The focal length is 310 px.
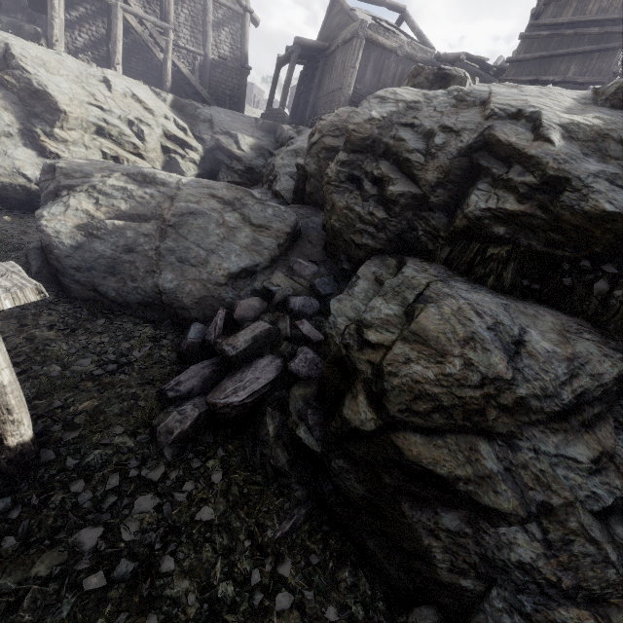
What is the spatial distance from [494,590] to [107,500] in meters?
4.19

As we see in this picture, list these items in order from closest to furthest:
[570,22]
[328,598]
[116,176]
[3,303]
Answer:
[3,303], [328,598], [116,176], [570,22]

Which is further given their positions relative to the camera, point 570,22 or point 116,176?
point 570,22

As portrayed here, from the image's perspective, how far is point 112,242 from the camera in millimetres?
7027

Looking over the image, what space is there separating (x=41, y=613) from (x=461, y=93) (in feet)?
30.4

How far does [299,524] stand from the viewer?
3.95 meters

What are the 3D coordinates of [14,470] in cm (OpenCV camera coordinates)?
(-349, 187, 365)

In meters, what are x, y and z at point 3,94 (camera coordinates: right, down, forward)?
(-10.20, -7.17, 10.31)

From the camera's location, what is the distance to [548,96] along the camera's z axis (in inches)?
212

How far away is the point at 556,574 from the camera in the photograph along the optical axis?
2.87 meters

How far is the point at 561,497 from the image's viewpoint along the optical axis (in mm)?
3121

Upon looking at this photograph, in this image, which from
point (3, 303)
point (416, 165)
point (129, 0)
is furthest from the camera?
point (129, 0)

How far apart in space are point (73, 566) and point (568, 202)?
282 inches

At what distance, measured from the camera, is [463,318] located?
3.77m

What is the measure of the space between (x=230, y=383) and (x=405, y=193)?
179 inches

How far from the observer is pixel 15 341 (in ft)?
18.2

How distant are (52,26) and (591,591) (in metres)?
23.7

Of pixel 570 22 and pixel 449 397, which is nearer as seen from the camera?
pixel 449 397

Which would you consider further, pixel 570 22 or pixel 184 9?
pixel 184 9

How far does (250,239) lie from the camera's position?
7.70 metres

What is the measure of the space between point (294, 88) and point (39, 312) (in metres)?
55.5

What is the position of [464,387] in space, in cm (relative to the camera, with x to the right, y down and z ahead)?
(167, 83, 339)

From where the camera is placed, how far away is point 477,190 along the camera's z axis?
4973 millimetres
